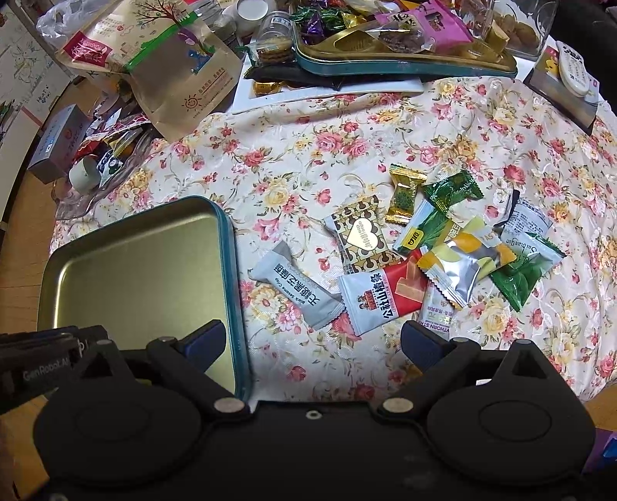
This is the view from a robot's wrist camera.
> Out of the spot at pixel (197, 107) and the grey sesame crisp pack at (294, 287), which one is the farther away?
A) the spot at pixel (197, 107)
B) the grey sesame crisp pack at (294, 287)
A
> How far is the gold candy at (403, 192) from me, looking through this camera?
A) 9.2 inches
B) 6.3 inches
A
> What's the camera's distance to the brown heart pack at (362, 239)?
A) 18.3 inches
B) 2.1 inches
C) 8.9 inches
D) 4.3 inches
C
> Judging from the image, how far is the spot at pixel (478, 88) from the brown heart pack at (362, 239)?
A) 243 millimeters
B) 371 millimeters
A
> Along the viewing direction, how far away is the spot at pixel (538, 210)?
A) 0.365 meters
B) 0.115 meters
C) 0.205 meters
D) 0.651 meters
C
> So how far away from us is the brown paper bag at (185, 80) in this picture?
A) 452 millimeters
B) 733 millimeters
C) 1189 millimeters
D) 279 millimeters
D
